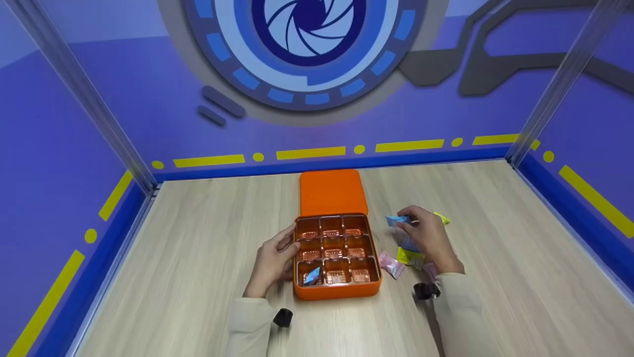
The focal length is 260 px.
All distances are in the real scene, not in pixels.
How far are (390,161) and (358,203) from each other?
0.690 ft

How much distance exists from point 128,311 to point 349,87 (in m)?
0.731

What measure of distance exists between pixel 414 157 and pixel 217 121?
0.619 meters

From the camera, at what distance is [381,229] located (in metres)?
0.685

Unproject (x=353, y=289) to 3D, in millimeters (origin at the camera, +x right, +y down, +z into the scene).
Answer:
(83, 244, 550)

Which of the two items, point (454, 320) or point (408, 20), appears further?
point (408, 20)

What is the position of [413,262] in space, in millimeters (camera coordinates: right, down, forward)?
(229, 203, 601)

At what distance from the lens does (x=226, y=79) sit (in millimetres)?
654

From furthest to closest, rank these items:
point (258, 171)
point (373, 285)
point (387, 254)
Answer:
point (258, 171) > point (387, 254) > point (373, 285)

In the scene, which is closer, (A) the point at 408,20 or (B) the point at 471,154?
(A) the point at 408,20

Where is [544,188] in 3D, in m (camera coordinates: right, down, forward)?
(0.704, 0.045, 0.799)

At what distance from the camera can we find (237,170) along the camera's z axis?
0.841 m

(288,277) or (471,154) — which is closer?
(288,277)

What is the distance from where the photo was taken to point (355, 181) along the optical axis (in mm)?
790

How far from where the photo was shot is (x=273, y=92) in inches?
27.03

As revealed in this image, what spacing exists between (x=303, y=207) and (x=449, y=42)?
1.803 feet

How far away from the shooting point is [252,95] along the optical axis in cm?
68.9

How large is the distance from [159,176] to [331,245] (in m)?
0.603

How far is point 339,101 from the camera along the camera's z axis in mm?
716

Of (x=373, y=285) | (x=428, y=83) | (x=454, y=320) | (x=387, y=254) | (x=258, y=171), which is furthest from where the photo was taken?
(x=258, y=171)

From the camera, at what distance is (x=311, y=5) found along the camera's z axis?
557mm

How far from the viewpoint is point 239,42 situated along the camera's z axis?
1.960ft

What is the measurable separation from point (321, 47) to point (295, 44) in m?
0.061
